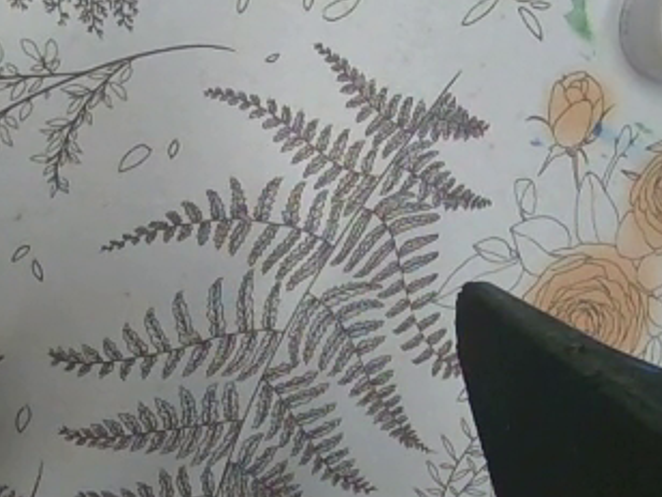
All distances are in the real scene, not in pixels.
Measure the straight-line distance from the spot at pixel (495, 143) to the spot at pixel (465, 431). 7.7 cm
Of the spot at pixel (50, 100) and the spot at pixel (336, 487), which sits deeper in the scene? the spot at pixel (336, 487)
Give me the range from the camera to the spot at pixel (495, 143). 21.8 cm
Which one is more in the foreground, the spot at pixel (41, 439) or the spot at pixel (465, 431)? the spot at pixel (41, 439)
